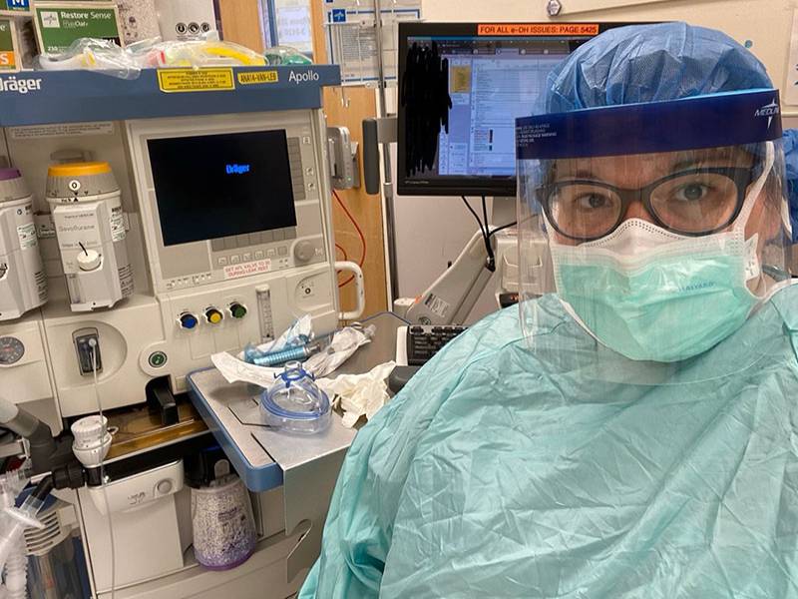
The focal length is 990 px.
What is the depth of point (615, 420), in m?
0.70
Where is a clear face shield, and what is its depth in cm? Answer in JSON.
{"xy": [652, 234], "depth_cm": 68.0}
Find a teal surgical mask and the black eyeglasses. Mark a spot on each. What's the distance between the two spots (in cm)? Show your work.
Teal surgical mask: pixel (662, 286), depth ~ 67.7 cm
Black eyeglasses: pixel (659, 200), depth ~ 68.4 cm
Difference across the image ~ 5.9 cm
Depth difference = 68.4 - 67.7 = 0.7 cm
Total distance = sqrt(difference across the image**2 + depth difference**2) = sqrt(5.9**2 + 0.7**2) = 5.9 cm
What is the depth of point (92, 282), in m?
0.98
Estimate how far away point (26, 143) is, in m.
1.00
